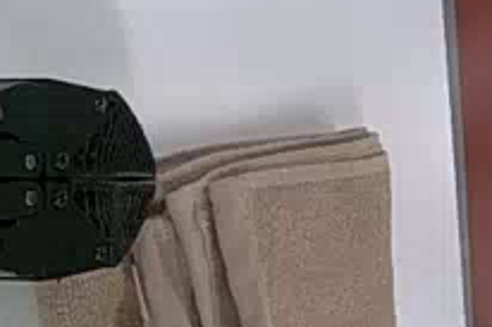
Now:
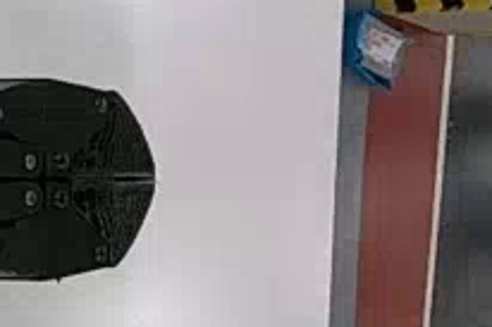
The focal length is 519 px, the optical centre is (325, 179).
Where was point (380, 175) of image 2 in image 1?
[475, 33]
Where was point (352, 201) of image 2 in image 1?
[448, 64]
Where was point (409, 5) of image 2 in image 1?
out of view
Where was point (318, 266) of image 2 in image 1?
[432, 24]
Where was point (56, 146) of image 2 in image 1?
on the gripper
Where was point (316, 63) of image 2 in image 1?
out of view
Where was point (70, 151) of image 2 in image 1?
on the gripper
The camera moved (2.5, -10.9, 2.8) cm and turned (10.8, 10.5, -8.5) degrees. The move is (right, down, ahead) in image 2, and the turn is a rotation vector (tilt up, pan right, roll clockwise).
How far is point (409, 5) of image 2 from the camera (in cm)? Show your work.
In image 1: out of view, so can't triangulate
Estimated depth ≈ 201.6 cm
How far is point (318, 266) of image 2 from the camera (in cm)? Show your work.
In image 1: (432, 24)
Lens distortion: small
With the camera's turn undone = (432, 24) rotated by (-10.8, -10.5, 8.5) degrees = (347, 138)
Parallax in y = 138 - 266 = -128 px
Pixels from centre = 138 - 179 = -41 px
Depth = (focal length × move down - pixels from centre × move ahead) / parallax = (519 × (-10.9) - (-41) × 2.8) / (-128) = (-5657.1 - (-114.8)) / (-128) = -5542.3 / (-128) = 43.3 cm
